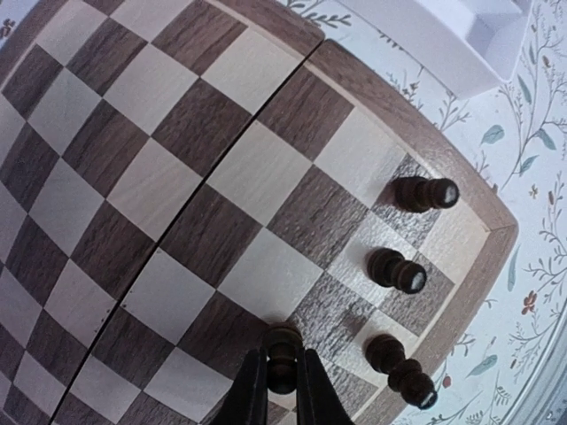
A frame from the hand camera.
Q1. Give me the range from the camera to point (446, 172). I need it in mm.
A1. I'd estimate 123 mm.

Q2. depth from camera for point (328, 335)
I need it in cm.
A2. 11.7 cm.

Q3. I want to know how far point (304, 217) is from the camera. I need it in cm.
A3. 11.5 cm from the camera.

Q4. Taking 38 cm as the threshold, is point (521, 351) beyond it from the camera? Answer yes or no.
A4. no

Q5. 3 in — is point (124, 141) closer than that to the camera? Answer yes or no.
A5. no

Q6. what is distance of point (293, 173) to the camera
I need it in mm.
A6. The depth is 114 mm.

